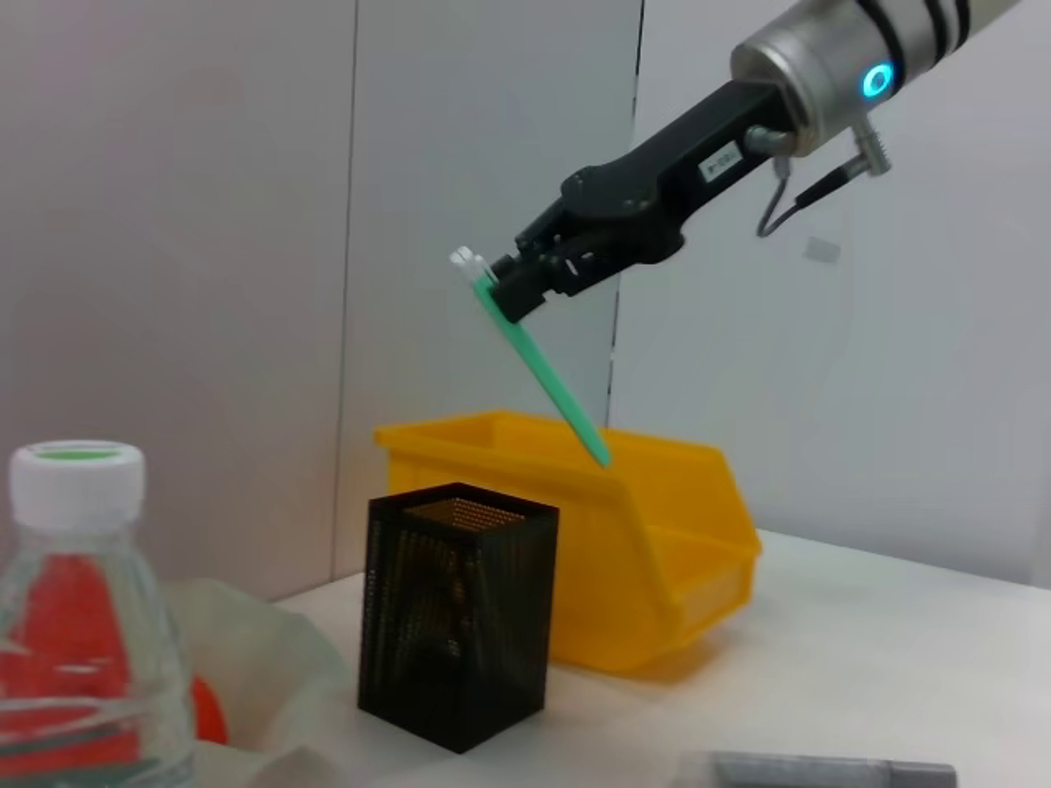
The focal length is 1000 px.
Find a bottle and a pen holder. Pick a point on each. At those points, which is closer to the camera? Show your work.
Bottle: at (96, 713), depth ≈ 24.6 cm
Pen holder: at (462, 554), depth ≈ 46.8 cm
Comparison: 24.6 < 46.8
Closer: bottle
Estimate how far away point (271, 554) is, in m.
0.654
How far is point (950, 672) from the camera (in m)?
0.630
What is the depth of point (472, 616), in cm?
47.0
